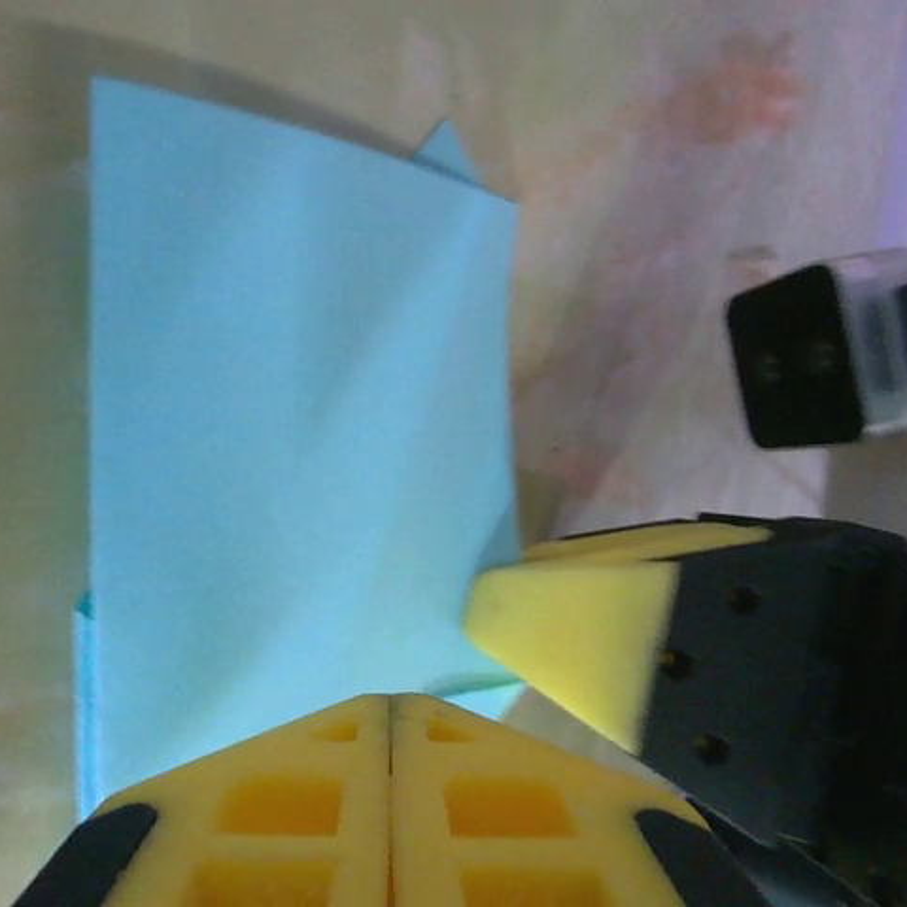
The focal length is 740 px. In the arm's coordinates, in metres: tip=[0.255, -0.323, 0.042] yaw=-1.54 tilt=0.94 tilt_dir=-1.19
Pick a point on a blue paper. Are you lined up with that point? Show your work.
Blue paper: pixel (301, 471)
Where the gripper would land if it went straight down: (249, 624)
Offset right in the picture ≈ 0.011 m
Offset up in the picture ≈ 0.022 m
Picture right, in the arm's axes = (cos(yaw), sin(yaw)) = (cos(-1.54), sin(-1.54)) = (0.031, -1.000)
Picture up, in the arm's axes = (-sin(yaw), cos(yaw)) = (1.000, 0.031)
Move = offset right * picture right + offset up * picture up = 0.011 * (0.031, -1.000) + 0.022 * (1.000, 0.031) = (0.022, -0.010) m
Target = tip + move = (0.255, -0.323) + (0.022, -0.010) = (0.277, -0.333) m
Length of the move = sqrt(0.022^2 + (-0.010)^2) = 0.024 m
Lined up (within 0.02 m)? 0.024 >= 0.02, so no
